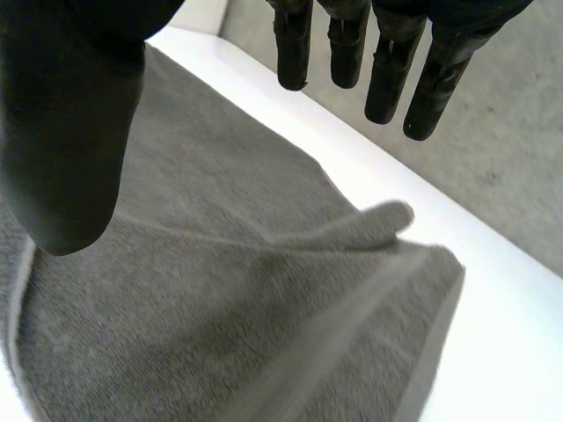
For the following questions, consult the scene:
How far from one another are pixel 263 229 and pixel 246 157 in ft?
0.44

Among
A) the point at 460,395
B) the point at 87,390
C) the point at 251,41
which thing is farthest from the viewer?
the point at 251,41

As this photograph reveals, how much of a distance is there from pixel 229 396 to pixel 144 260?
0.12 m

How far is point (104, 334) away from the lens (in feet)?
0.69

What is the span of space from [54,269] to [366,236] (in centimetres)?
30.1

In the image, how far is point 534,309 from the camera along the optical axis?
45.6cm

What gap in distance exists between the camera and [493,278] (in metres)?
0.47

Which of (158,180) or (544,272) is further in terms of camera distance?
(544,272)

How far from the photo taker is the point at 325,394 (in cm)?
23.3

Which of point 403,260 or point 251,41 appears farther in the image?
point 251,41

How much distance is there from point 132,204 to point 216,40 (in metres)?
0.75

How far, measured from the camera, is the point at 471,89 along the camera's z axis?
0.61m

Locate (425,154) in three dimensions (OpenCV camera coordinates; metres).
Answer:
(0.293, -0.108, 0.690)

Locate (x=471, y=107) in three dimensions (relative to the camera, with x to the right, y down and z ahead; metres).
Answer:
(0.349, -0.181, 0.621)

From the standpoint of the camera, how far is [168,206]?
0.32m

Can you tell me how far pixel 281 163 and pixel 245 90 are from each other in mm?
281

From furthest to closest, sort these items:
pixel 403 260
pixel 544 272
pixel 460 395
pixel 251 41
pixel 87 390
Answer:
1. pixel 251 41
2. pixel 544 272
3. pixel 403 260
4. pixel 460 395
5. pixel 87 390

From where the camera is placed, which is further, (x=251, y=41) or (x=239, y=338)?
(x=251, y=41)

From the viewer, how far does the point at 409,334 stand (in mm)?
308

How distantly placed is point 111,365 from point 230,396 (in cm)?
7.3

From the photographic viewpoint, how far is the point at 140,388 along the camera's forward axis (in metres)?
0.20

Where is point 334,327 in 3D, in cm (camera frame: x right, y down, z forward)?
(4.6, 9.7, 28.1)

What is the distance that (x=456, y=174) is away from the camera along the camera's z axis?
660 millimetres
